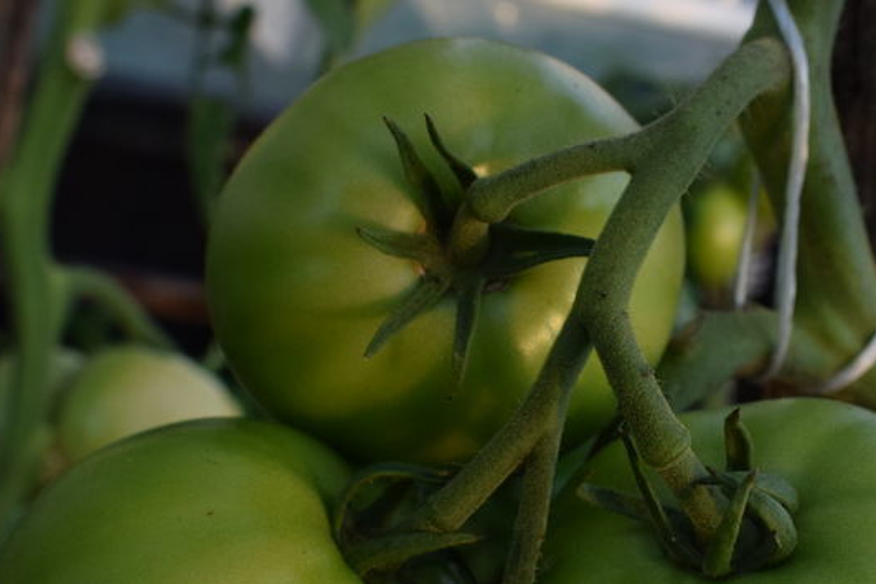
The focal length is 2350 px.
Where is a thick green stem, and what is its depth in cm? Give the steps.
Position in the image: (614, 276)
Edge pixels: (461, 525), (761, 40)
Size in the image = √((761 - 461)² + (525 - 40)²) = 570 px
Real size ≈ 7.8 cm
Depth = focal length × real size / size in the image = 2350 × 7.8 / 570 = 32.2 cm
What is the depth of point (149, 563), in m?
0.34
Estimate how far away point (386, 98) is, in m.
0.36
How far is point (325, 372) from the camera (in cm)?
36.1
